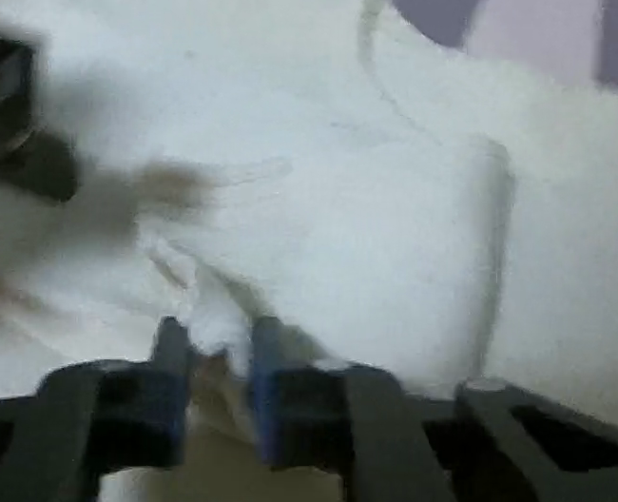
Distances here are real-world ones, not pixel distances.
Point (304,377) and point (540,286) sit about 11.2 cm from each other.
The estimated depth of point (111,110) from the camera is 22.8 cm.
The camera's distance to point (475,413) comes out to 8.5 cm.
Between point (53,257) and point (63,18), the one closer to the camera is point (53,257).
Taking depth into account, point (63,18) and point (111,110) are 6.5 cm apart.
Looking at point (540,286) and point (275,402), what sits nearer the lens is point (275,402).
